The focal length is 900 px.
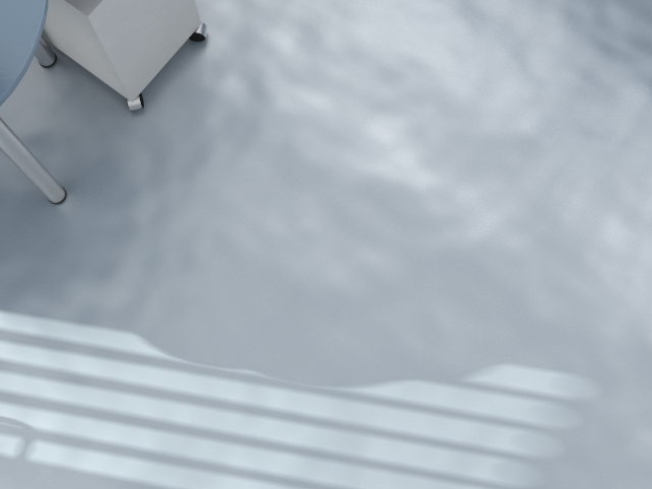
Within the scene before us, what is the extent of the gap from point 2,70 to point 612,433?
6.28 feet

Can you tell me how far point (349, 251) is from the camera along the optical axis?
276 centimetres

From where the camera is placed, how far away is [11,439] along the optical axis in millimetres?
2617

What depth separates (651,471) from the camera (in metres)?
2.58

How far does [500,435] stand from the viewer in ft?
8.56

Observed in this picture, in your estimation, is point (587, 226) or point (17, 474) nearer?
point (17, 474)

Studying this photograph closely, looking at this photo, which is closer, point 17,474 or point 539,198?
point 17,474

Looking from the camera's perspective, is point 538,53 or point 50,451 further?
point 538,53

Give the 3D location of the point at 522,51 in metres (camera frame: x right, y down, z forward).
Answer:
(0.64, -0.63, 2.93)

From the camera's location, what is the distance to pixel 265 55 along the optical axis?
294cm

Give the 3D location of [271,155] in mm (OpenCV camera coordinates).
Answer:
(-175, -282, 2848)

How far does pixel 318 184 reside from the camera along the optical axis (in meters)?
2.82

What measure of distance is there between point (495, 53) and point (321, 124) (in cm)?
61

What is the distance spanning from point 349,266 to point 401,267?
0.16m

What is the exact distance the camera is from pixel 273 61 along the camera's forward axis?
116 inches

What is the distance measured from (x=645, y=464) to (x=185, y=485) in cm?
130

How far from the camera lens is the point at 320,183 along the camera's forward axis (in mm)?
2819

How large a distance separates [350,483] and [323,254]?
675 millimetres

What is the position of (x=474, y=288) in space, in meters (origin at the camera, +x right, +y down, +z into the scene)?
(0.44, 0.13, 2.73)

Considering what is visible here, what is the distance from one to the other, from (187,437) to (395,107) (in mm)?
1214

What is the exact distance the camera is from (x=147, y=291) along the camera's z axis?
2733 mm
